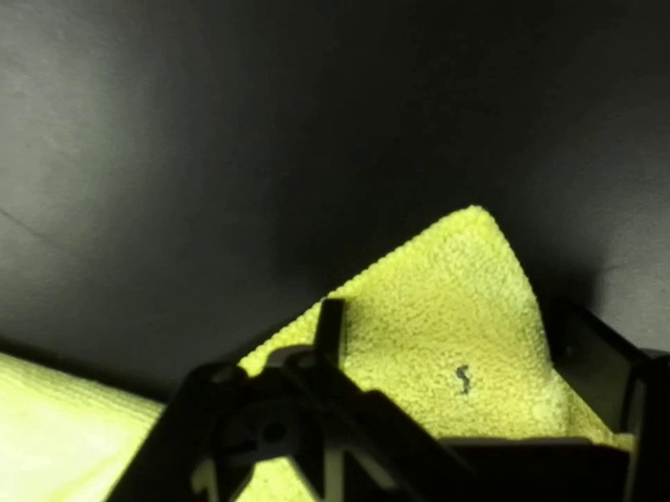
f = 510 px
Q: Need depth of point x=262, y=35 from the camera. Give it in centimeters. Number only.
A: 14.9
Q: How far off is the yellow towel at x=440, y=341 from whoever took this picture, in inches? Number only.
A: 6.0
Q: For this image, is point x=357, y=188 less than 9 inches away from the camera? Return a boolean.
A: true
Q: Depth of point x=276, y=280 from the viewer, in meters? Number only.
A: 0.166
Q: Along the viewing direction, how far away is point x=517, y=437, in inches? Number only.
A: 6.1
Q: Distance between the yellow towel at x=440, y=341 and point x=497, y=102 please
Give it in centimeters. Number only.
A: 7.2
